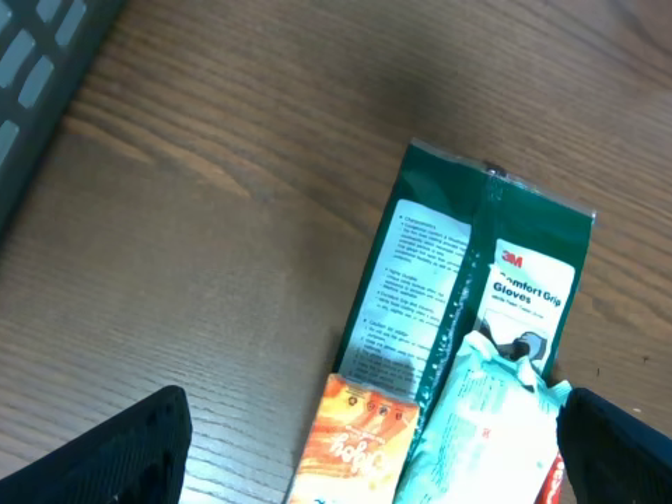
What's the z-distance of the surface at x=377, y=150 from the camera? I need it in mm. 296 millimeters
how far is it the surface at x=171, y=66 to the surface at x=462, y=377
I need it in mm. 256 millimeters
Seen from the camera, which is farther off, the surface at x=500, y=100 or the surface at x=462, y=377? The surface at x=500, y=100
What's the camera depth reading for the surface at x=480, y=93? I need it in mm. 310 millimeters
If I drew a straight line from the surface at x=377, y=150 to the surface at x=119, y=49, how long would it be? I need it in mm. 170 millimeters
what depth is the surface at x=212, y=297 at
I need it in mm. 273 millimeters
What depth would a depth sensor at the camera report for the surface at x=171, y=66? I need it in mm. 290 millimeters
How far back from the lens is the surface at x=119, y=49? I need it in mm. 288 millimeters
